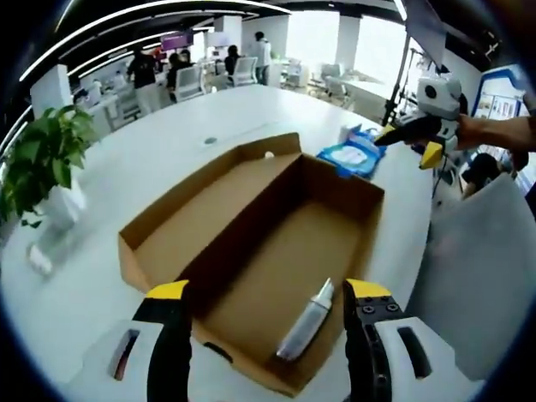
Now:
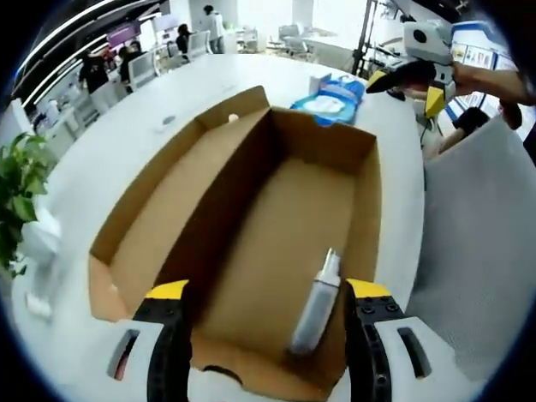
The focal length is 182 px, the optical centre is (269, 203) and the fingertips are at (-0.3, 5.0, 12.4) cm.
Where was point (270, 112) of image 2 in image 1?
[300, 158]
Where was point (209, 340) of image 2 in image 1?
[211, 332]
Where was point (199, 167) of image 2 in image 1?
[232, 193]
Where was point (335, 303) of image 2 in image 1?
[323, 322]
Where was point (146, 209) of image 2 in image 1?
[177, 216]
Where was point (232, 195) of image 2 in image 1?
[256, 222]
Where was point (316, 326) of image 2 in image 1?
[302, 338]
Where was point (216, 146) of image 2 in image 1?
[250, 177]
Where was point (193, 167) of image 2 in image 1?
[226, 191]
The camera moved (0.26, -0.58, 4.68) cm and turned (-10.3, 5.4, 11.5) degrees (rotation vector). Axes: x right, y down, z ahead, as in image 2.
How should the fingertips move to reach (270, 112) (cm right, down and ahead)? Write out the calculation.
Match in image 1: (300, 158)
Lens distortion: small
Corrected for the turn = (300, 158) rotated by (10.3, -5.4, -11.5) degrees = (271, 118)
Shift in y = 118 − 112 = 6 px, too small to triangulate
Depth ≈ 22.6 cm
Right of the camera ≈ 0.2 cm
Down from the camera ≈ -12.4 cm
Offset = (right, down, depth) − fingertips = (0.2, -12.4, 22.6) − (-0.3, 5.0, 12.4) = (0.5, -17.4, 10.2) cm
Between the fingers? no
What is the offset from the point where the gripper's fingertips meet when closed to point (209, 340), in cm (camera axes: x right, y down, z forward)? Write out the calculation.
Match in image 1: (211, 332)
Lens distortion: noticeable, but triangulation still works here
Corrected for the turn = (211, 332) rotated by (10.3, -5.4, -11.5) degrees = (221, 300)
Shift in y = 300 − 340 = -40 px
Pixels from centre = 300 − 203 = 97 px
Depth = (focal length × move down − pixels from centre × move ahead) / shift = (182 × (-0.58) − 97 × 4.68) / (-40) = (-105.56 − 453.96) / (-40) = -559.52 / (-40) = 14.0 cm
Right of the camera ≈ -6.2 cm
Down from the camera ≈ 14.1 cm
Offset = (right, down, depth) − fingertips = (-6.2, 14.1, 14.0) − (-0.3, 5.0, 12.4) = (-5.9, 9.1, 1.6) cm
Between the fingers? no
